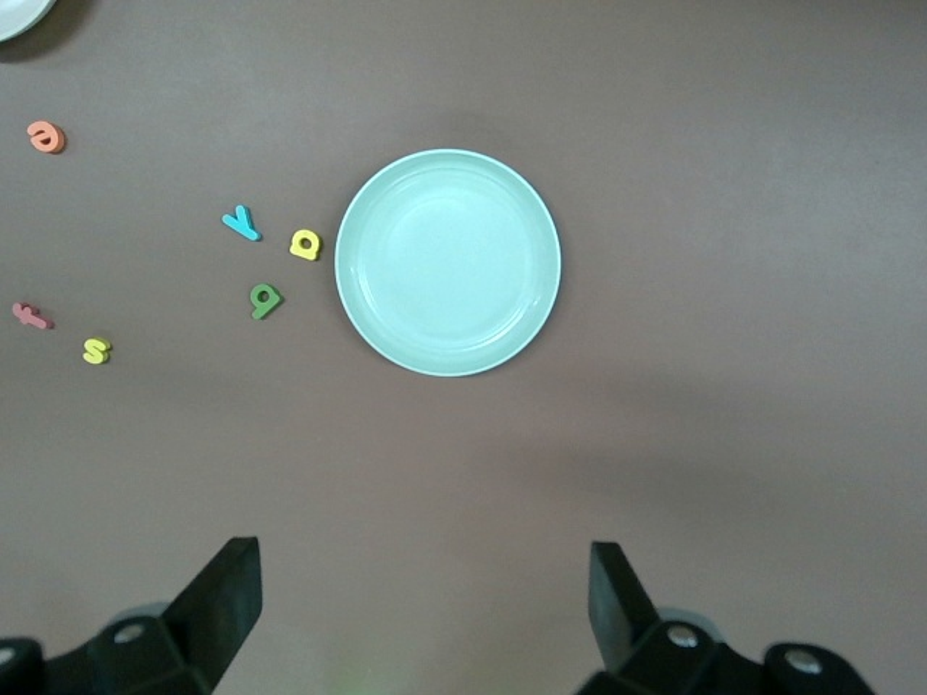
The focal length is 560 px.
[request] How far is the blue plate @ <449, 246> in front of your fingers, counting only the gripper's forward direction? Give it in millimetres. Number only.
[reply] 361
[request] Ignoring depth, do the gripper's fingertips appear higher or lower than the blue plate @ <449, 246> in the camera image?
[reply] lower
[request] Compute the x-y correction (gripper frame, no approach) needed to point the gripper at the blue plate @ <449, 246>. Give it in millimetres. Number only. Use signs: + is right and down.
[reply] [-2, -112]
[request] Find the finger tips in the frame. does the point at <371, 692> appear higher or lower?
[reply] lower
